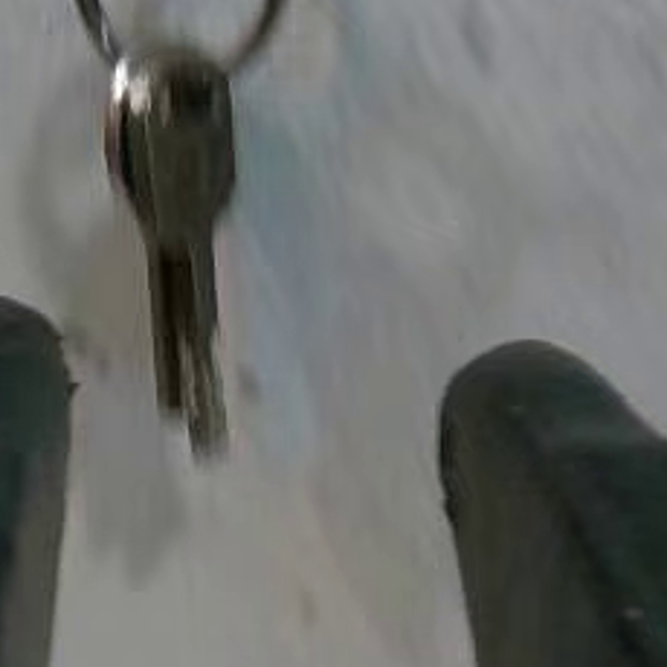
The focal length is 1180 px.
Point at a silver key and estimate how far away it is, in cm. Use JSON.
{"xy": [169, 97], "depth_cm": 13.1}
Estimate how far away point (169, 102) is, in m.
0.13
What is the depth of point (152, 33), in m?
0.14
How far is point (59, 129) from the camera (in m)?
0.15
